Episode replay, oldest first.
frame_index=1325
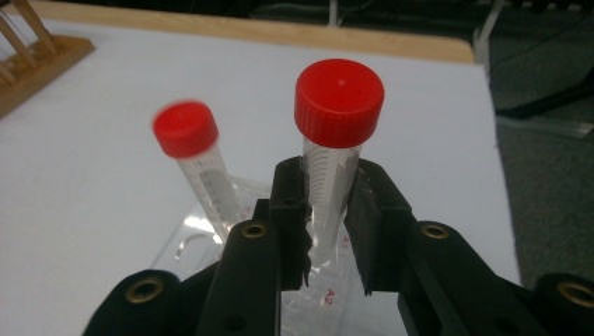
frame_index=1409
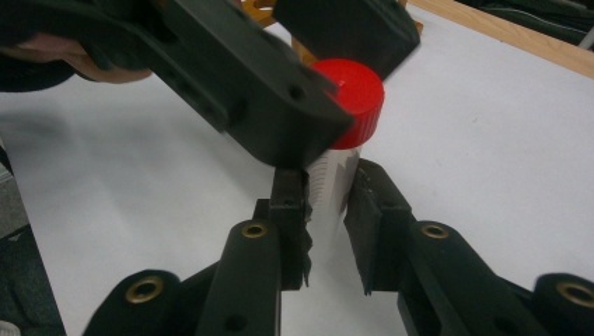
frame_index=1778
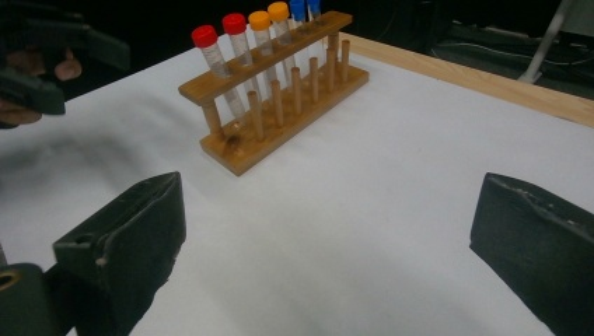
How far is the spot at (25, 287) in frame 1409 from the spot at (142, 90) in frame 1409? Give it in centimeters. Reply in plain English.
It comes to 20.9 cm.
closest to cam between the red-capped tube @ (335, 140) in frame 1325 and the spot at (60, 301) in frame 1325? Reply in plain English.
The red-capped tube @ (335, 140) in frame 1325 is closer to the camera.
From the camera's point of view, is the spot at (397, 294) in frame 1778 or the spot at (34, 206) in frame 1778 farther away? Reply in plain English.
The spot at (34, 206) in frame 1778, by depth.
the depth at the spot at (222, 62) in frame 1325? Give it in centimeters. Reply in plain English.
I'd estimate 36.3 cm.
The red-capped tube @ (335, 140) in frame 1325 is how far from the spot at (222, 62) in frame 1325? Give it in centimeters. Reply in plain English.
My estimate is 34.1 cm.
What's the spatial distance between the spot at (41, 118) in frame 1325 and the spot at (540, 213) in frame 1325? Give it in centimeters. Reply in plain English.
That's roughly 114.8 cm.
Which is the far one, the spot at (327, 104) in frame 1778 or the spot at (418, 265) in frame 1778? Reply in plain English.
Farther: the spot at (327, 104) in frame 1778
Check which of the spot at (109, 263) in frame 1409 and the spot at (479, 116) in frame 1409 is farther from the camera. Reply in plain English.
It would be the spot at (479, 116) in frame 1409.
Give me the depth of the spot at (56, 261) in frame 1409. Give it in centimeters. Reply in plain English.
Its depth is about 21.3 cm.
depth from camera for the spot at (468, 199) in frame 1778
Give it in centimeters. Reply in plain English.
Depth: 27.6 cm.
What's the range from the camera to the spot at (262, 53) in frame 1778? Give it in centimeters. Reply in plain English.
It's 32.6 cm away.
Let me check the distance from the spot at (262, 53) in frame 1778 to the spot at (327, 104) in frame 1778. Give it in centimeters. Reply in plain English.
I get 10.0 cm.
